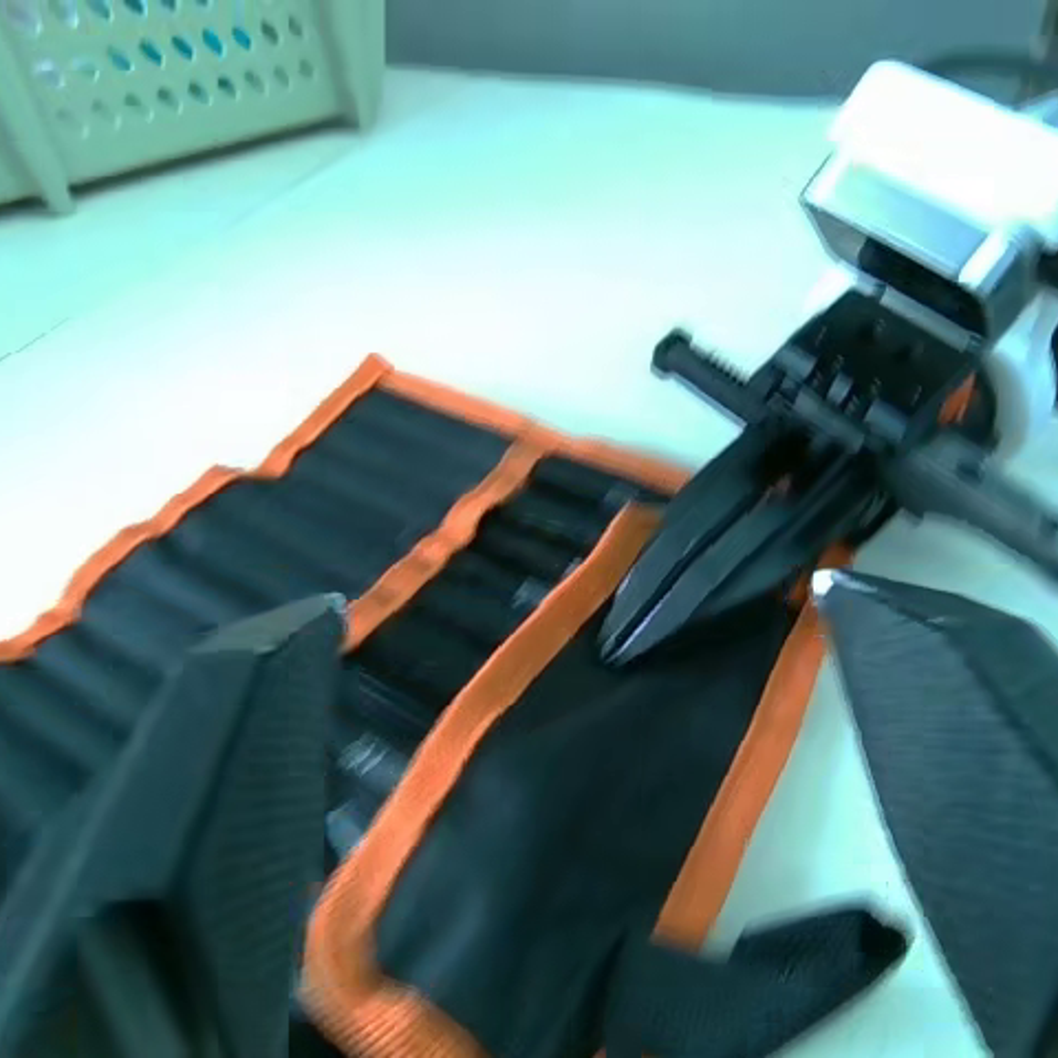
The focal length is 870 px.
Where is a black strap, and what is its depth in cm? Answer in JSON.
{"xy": [679, 1003], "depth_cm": 13.4}
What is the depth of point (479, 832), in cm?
15.3
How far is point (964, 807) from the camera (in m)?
0.070
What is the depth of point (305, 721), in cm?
8.5
